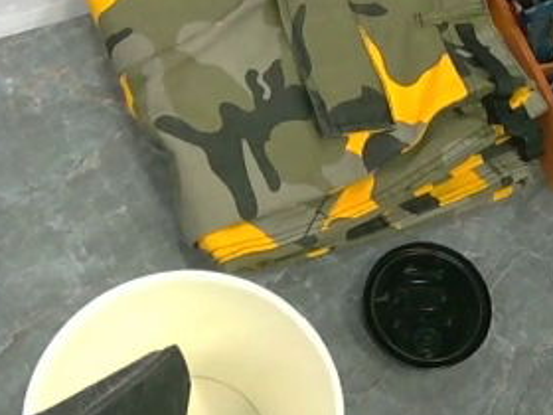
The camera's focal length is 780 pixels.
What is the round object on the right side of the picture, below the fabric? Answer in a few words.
A black plastic lid
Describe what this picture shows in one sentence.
A folded camouflage cloth in green, black and yellow lies on a grey marbled surface near a round black lid, with a cream-coloured round container and a dark gripper finger in the foreground.
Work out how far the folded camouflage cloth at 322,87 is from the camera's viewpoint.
The folded camouflage cloth at 322,87 appears at a camera distance of 56.2 cm.
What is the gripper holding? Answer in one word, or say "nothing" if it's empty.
Nothing
